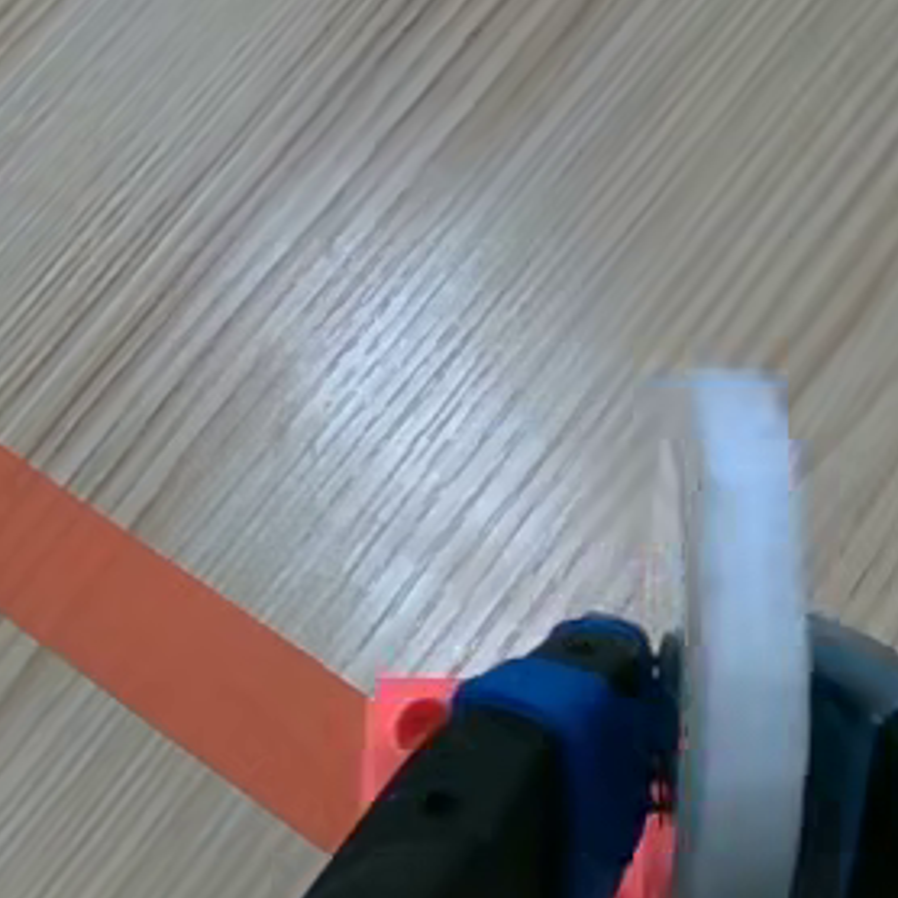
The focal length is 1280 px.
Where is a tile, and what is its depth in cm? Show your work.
Pixel: (728, 696)
Edge pixels: (678, 720), (807, 725)
Apparent span = √((807 − 678)² + (725 − 720)²) = 129 px
Physical span ≈ 1.2 cm
Depth = focal length × physical span ÷ apparent span = 1280 × 1.2 ÷ 129 = 11.9 cm
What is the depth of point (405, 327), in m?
0.201
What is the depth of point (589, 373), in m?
0.193
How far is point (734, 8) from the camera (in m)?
0.212
